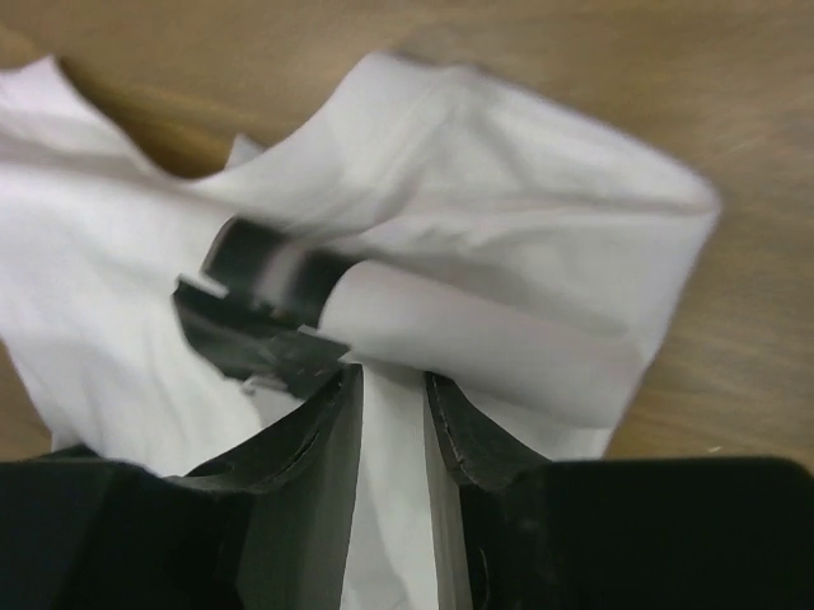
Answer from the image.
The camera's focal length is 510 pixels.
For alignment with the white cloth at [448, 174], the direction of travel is right.
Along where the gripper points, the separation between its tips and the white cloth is 1.7 inches.
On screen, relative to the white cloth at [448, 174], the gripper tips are lower.
